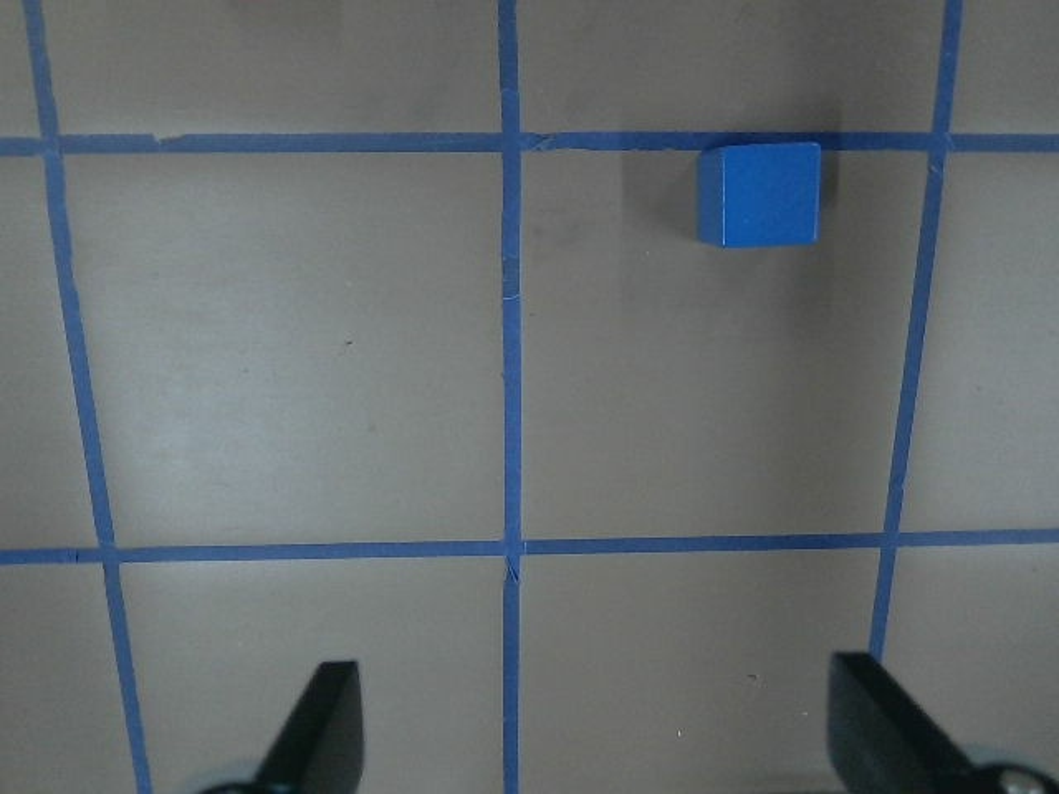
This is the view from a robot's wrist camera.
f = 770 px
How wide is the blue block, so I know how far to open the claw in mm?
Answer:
61 millimetres.
